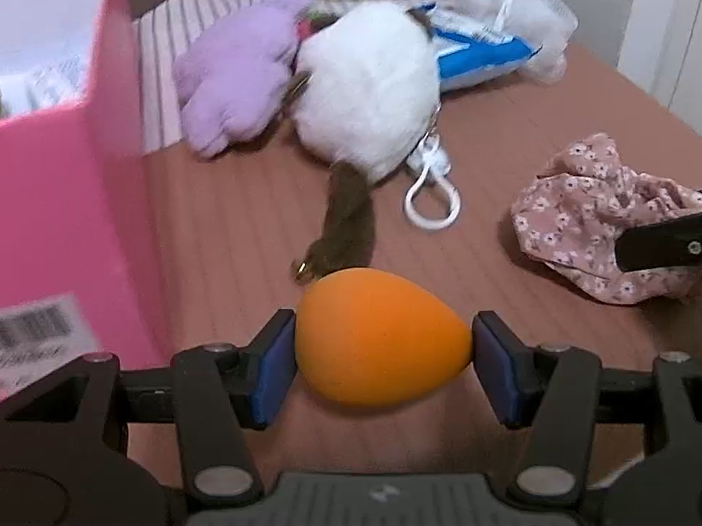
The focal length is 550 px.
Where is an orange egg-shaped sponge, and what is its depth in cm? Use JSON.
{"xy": [376, 342], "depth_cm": 13.7}
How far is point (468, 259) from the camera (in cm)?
23.4
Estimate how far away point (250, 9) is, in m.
0.308
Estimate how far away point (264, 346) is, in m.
0.124
